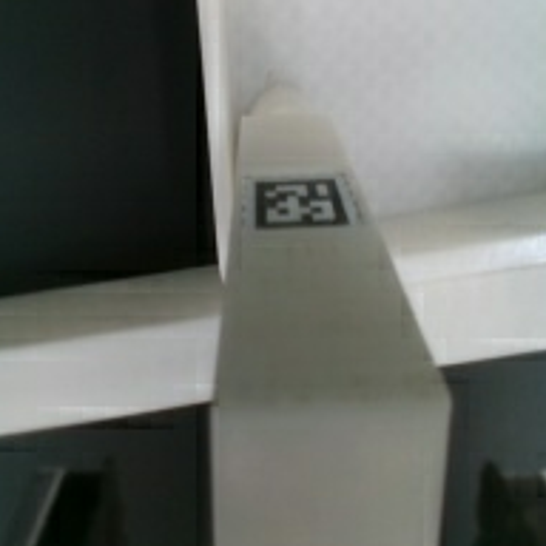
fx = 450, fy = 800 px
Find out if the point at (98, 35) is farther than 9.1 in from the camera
No
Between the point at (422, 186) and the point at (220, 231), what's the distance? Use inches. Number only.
3.4
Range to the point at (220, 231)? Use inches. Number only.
6.4
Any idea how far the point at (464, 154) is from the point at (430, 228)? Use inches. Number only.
1.0
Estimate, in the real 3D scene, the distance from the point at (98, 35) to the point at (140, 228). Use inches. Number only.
1.8
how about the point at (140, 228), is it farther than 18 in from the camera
No
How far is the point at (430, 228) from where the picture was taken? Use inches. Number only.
7.0
